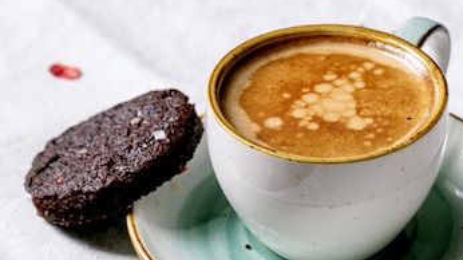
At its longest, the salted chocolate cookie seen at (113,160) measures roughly five centimetres.
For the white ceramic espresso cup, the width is seven centimetres.
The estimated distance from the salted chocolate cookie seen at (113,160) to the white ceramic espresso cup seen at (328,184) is seven centimetres.
